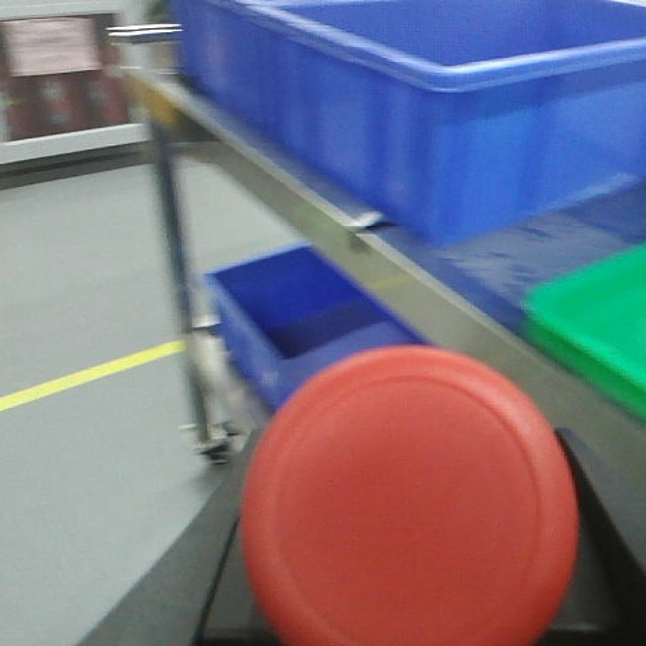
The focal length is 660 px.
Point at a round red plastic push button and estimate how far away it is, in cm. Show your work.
Location: (409, 501)
Endpoints: (244, 495), (573, 495)
Size in the image = 573 - 244 = 329 px
Physical size ≈ 4.0 cm
Depth = focal length × physical size / size in the image = 660 × 4.0 / 329 = 8.0 cm
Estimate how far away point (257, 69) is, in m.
0.790
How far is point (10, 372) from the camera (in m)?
1.816
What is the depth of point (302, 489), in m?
0.079
